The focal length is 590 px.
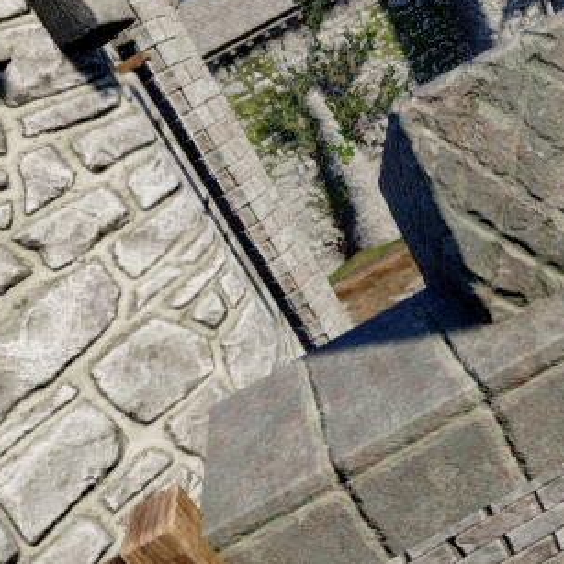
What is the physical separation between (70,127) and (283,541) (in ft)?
12.1

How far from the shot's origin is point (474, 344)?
2295 mm

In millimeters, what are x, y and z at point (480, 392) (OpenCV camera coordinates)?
(744, 407, 2107)

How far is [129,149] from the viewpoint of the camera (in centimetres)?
514

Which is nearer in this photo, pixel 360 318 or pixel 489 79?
pixel 489 79

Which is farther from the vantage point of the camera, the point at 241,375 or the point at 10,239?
the point at 241,375

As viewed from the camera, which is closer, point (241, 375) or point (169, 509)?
point (169, 509)

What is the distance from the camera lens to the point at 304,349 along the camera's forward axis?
7.75m

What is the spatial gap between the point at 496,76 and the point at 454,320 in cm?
105

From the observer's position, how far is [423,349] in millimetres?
2466

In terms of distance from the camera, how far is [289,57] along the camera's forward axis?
1248 inches

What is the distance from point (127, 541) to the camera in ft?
6.92

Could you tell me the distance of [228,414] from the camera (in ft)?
9.55

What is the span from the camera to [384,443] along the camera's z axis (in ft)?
7.03

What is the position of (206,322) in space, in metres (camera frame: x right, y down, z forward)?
(-0.63, 0.35, 5.37)

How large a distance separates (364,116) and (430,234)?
32037mm

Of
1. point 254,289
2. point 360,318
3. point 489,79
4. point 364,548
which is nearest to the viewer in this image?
point 489,79

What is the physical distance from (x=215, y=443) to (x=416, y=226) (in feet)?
4.46

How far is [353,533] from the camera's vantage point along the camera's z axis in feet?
7.42

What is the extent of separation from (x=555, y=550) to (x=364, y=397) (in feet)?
3.45

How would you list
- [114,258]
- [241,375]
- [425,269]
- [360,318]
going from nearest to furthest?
[425,269] → [114,258] → [241,375] → [360,318]

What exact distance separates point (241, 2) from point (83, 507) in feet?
99.5

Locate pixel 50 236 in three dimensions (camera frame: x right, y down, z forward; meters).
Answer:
(-1.66, -0.34, 4.57)
